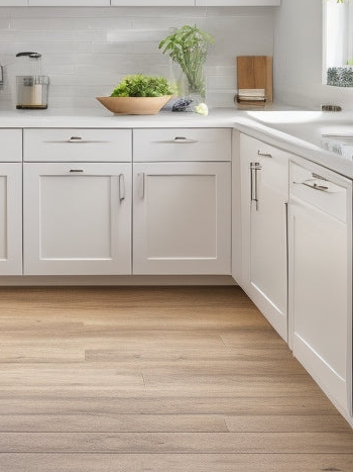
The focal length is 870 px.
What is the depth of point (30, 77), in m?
4.801
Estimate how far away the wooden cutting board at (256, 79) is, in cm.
498.4
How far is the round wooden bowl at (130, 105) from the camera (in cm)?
449.2
